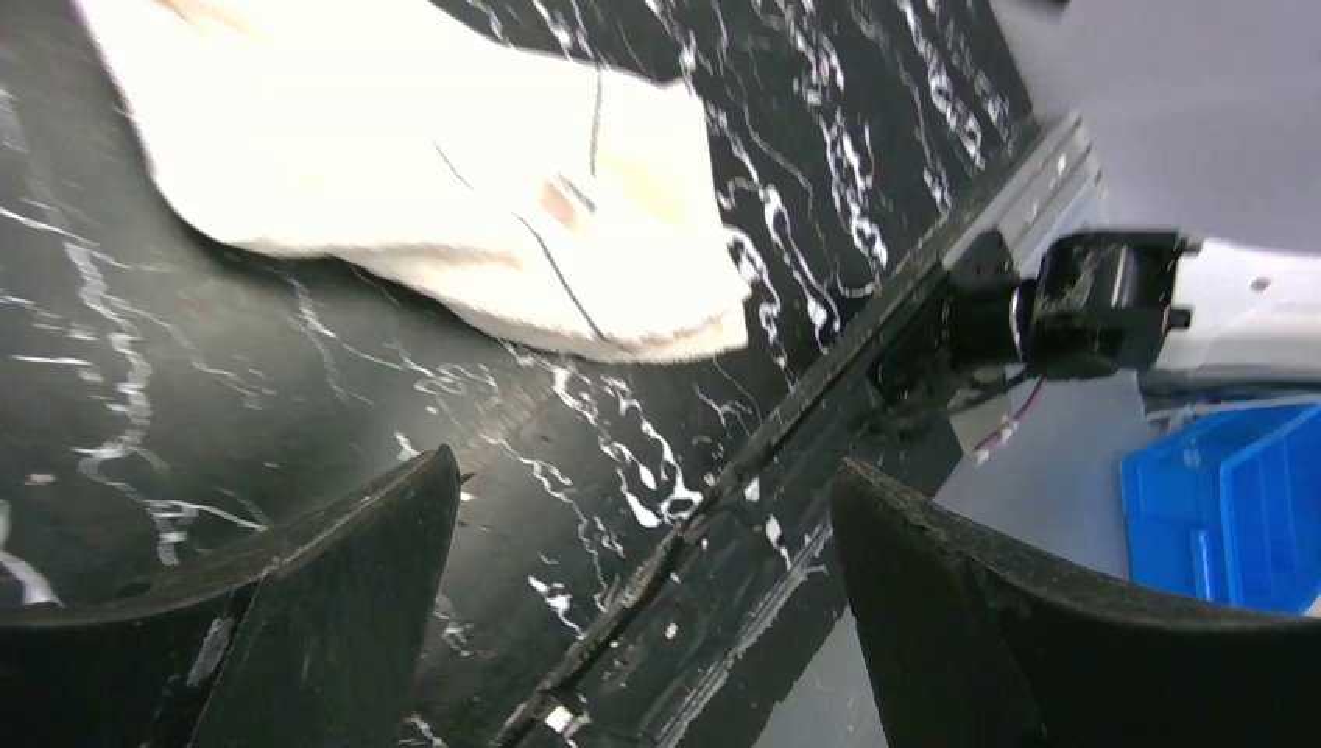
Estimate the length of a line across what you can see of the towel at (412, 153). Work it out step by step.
True size: about 28.0 cm
Endpoints: (100, 54), (727, 253)
Size in the image = sqrt((727 - 100)^2 + (253 - 54)^2) = 658 px
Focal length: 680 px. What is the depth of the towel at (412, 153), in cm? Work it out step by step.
Depth = focal length * true size / size in the image = 680 * 28.0 / 658 = 28.9 cm
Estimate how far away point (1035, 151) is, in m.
0.597
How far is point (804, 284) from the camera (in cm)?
43.5
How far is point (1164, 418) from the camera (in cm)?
71.9
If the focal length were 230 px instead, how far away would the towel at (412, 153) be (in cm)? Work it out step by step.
Depth = focal length * true size / size in the image = 230 * 28.0 / 658 = 9.8 cm
